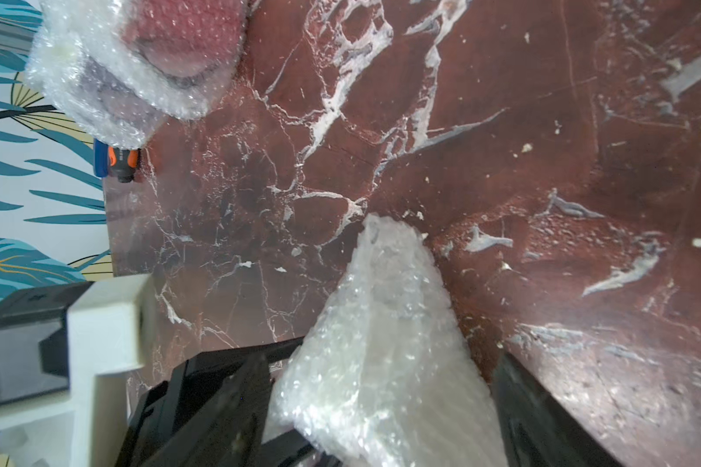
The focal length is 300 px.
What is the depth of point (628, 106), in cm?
12.8
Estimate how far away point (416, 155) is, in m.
0.185
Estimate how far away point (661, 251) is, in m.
0.125
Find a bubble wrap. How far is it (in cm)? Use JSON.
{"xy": [138, 45], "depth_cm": 20.8}
